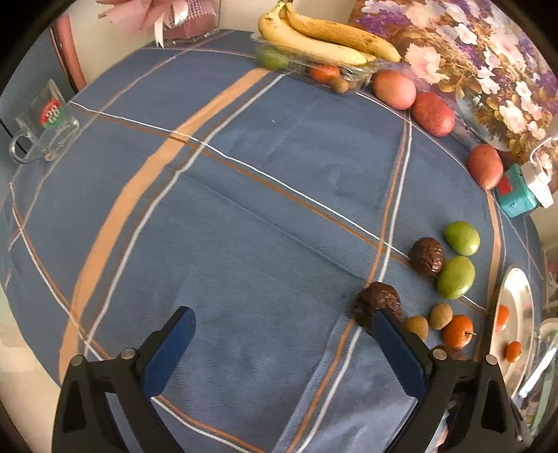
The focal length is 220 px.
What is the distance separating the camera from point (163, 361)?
2.62 inches

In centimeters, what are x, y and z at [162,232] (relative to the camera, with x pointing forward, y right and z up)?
(15.4, -9.6, 1.0)

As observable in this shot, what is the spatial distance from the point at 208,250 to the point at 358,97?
291mm

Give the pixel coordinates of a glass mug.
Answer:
(49, 122)

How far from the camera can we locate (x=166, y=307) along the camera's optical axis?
0.138 metres

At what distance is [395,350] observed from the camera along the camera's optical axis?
7.9cm

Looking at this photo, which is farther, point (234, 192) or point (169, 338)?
point (234, 192)

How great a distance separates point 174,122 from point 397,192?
255 mm

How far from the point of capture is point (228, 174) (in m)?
0.177

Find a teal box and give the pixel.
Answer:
(516, 195)

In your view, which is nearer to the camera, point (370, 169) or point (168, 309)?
point (168, 309)

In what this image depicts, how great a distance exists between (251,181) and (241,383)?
16.3 cm

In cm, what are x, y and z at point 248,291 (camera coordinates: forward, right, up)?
(15.1, -2.4, -3.4)

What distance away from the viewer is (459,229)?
0.171m

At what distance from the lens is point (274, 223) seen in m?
0.169

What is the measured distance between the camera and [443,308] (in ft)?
0.499

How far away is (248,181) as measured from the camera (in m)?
0.177

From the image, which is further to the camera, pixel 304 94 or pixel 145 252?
pixel 304 94
